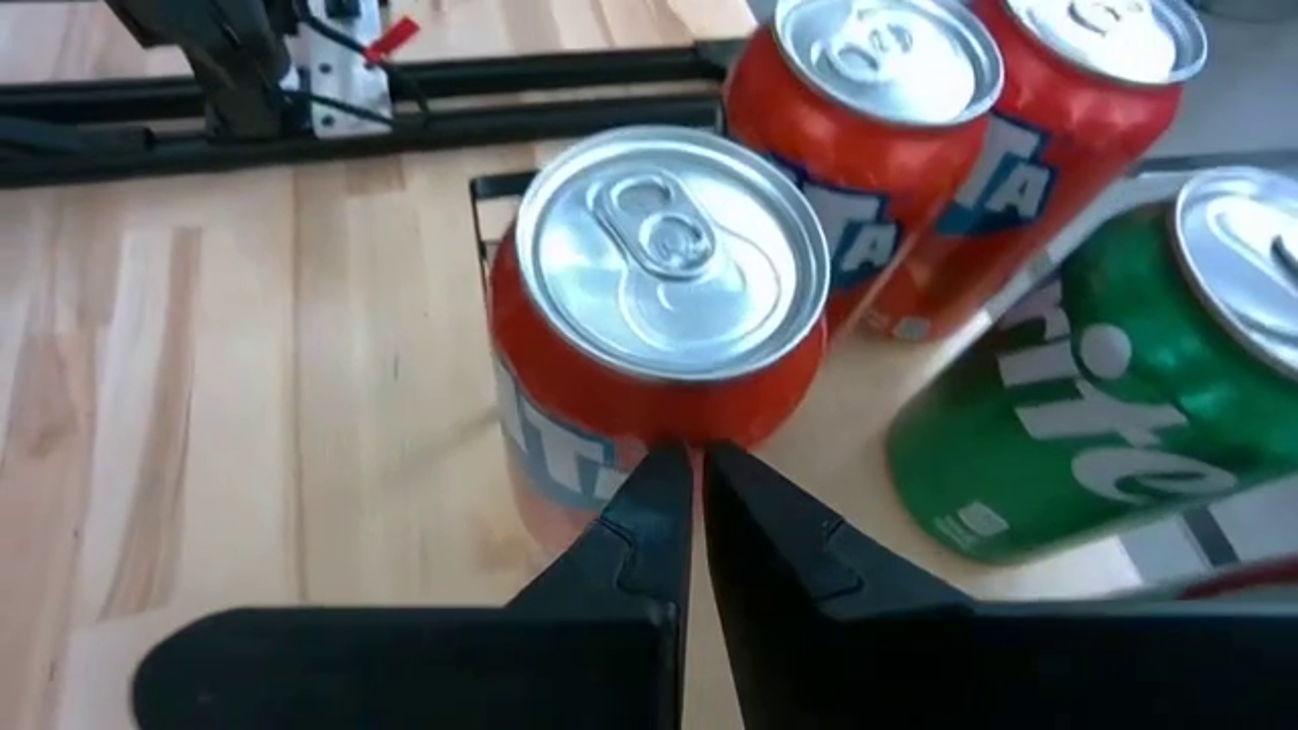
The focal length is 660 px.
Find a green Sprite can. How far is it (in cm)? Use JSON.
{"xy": [1110, 414], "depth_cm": 13.9}
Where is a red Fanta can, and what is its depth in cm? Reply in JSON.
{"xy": [660, 272], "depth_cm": 10.8}
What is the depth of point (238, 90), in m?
0.400
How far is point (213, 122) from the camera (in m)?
0.424
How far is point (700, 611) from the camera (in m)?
0.200
